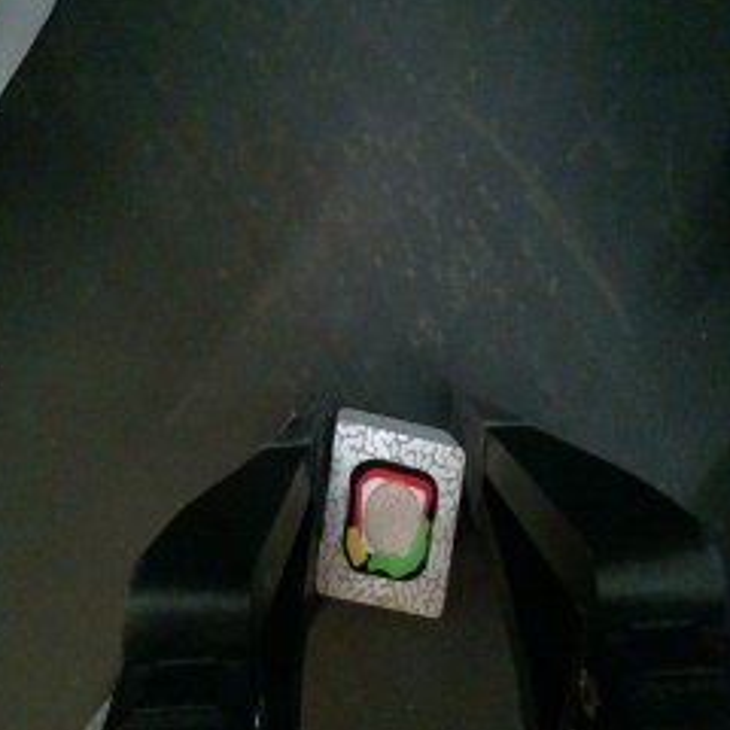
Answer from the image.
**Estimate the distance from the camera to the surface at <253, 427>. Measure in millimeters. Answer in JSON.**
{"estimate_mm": 155}

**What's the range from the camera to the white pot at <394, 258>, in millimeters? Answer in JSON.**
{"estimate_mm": null}

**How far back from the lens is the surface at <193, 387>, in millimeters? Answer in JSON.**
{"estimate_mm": 157}

